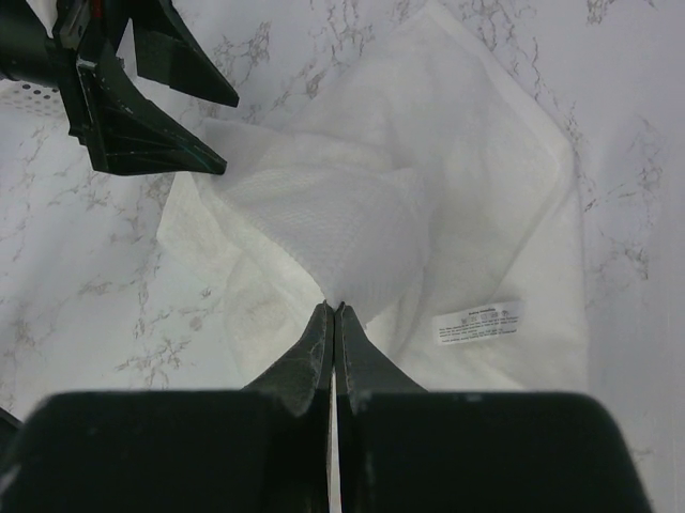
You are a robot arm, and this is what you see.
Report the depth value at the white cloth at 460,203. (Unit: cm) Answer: 36.8 cm
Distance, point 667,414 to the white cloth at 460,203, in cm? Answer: 22.4 cm
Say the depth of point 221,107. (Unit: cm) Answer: 43.4 cm
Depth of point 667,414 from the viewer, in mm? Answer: 311 mm
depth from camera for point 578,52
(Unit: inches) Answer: 14.6 in
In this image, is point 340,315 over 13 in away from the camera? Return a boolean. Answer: false
